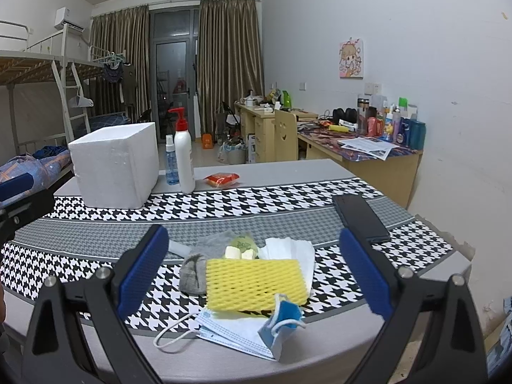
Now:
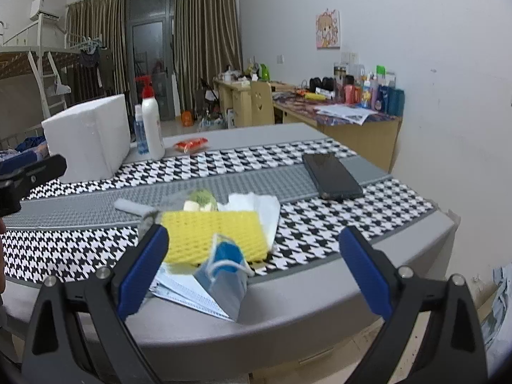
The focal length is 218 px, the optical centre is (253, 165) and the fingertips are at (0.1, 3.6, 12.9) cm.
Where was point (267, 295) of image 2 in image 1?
[305, 337]
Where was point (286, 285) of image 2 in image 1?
[323, 328]
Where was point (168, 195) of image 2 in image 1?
[204, 235]
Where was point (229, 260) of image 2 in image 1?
[292, 319]
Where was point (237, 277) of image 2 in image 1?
[291, 329]
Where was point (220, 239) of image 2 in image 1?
[280, 299]
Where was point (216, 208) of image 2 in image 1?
[257, 254]
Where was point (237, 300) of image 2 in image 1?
[281, 343]
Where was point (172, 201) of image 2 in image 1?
[210, 242]
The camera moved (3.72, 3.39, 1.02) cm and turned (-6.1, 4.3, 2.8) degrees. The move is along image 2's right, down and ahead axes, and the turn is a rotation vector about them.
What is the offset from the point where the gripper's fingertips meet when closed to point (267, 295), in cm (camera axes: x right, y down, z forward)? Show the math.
Match in image 1: (305, 337)
Lens distortion: too large to triangulate
Depth by eye ≈ 19.0 cm
Right of the camera ≈ 1.4 cm
Down from the camera ≈ 12.9 cm
From the fingertips = (right, down, depth) − fingertips = (1.4, 12.9, 19.0) − (0.1, 3.6, 12.9) = (1.3, 9.3, 6.1) cm
Between the fingers? no
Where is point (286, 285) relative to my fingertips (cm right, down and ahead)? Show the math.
Match in image 1: (323, 328)
Lens distortion: too large to triangulate
Depth by eye ≈ 20.0 cm
Right of the camera ≈ 3.5 cm
Down from the camera ≈ 12.5 cm
From the fingertips = (right, down, depth) − fingertips = (3.5, 12.5, 20.0) − (0.1, 3.6, 12.9) = (3.4, 8.9, 7.1) cm
Between the fingers? no
